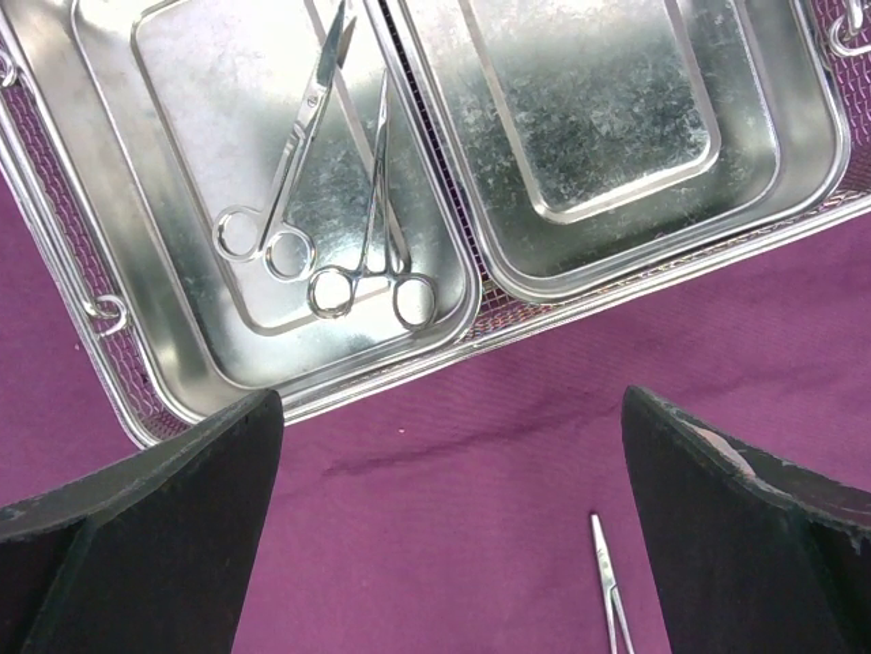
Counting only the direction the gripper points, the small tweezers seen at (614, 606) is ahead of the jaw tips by 0.5 cm.
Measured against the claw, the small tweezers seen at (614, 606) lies right.
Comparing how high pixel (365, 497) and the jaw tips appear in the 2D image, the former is lower.
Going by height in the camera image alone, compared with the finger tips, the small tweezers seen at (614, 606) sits lower.
